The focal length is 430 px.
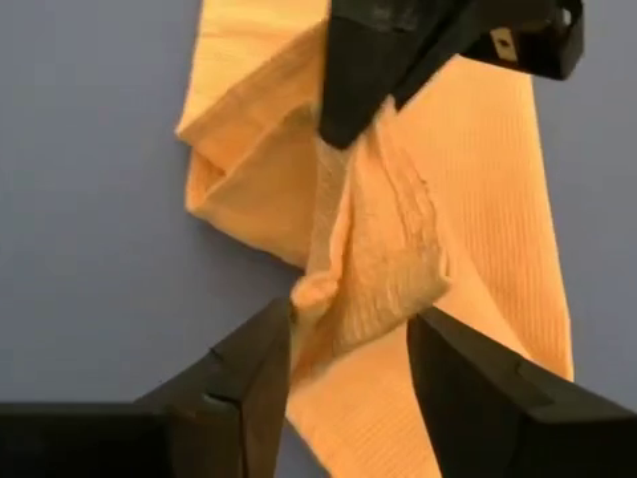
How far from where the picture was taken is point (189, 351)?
0.240 metres

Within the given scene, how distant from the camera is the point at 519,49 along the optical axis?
0.181 metres

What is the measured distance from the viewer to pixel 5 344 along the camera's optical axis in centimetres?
23.1

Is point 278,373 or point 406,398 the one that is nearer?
point 278,373

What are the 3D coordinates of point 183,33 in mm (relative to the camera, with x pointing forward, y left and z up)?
(312, 99, 150)

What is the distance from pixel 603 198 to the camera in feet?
0.983

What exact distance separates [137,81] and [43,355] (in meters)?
0.186

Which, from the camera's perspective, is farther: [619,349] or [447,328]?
[619,349]

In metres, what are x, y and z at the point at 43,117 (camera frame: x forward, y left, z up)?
(0.278, 0.182, 0.080)

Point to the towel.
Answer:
(418,227)

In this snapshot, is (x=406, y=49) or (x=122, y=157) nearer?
(x=406, y=49)

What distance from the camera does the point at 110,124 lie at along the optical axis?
0.926 ft

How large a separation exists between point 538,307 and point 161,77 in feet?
0.949

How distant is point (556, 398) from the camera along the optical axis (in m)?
0.061

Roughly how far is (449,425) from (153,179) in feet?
0.795

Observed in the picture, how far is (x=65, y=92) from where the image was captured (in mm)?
286

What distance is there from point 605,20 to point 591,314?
0.255 meters

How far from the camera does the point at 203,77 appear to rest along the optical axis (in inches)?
11.66
